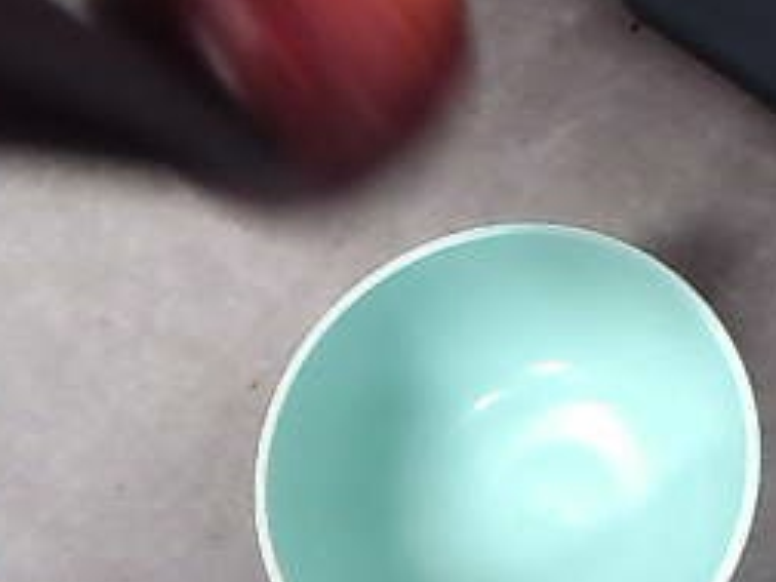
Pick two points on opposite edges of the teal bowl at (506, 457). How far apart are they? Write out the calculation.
Physical span: about 11.9 cm
Opposite edges: (257, 477), (755, 477)
Apparent span = 755 - 257 = 498 px
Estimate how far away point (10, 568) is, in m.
0.414
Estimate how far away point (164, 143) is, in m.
0.182
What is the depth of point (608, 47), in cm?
41.6
